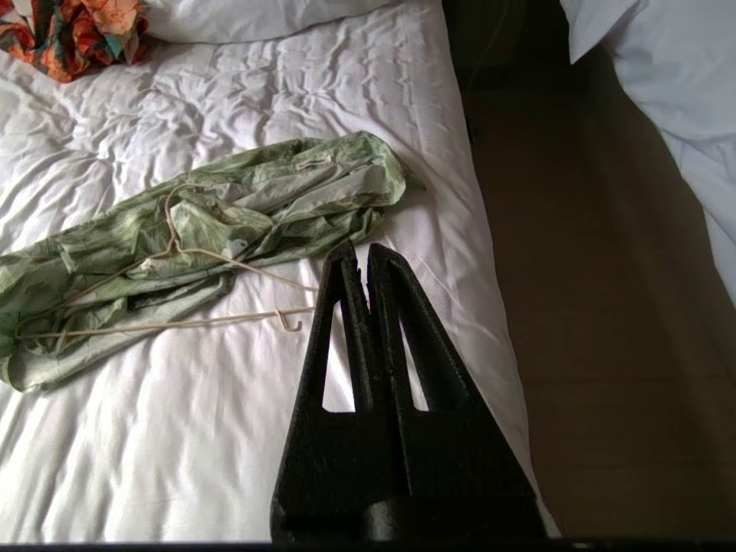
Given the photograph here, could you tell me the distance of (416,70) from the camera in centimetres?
96.6

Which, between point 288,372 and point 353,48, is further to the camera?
point 353,48

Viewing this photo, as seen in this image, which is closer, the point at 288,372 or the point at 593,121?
the point at 288,372

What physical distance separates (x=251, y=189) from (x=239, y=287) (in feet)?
0.53

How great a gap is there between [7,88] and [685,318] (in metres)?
1.71

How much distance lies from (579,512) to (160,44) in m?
1.37

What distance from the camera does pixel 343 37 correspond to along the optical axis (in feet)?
3.39

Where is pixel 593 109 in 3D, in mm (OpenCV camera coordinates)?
(820, -612, 1876)

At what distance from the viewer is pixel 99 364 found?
1.919 ft

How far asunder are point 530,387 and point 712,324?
0.50m

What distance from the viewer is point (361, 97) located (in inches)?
35.75

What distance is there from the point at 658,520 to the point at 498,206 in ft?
3.14

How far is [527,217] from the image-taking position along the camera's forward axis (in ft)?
5.35

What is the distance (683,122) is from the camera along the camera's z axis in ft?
3.62

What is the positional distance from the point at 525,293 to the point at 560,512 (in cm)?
58.1

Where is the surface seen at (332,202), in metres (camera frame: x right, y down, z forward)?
(-0.051, -0.103, 0.689)

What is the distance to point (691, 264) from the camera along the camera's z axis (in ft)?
4.55

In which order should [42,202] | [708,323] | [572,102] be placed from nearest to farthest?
[42,202] → [708,323] → [572,102]

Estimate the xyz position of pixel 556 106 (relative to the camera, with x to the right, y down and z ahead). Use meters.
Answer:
(0.727, -0.662, 1.985)

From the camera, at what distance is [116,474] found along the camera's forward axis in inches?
20.10

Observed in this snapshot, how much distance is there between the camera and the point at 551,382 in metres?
1.29

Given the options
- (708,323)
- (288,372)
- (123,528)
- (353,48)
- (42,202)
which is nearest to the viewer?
(123,528)

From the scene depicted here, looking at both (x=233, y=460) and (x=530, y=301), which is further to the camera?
(x=530, y=301)
